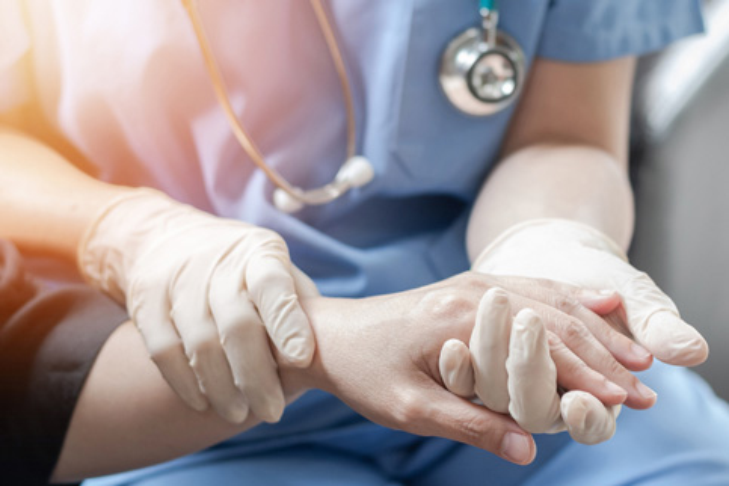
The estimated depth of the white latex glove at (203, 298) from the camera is 56.6 cm.
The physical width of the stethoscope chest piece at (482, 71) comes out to 4.6 cm.
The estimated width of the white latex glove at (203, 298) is 8.8 cm.
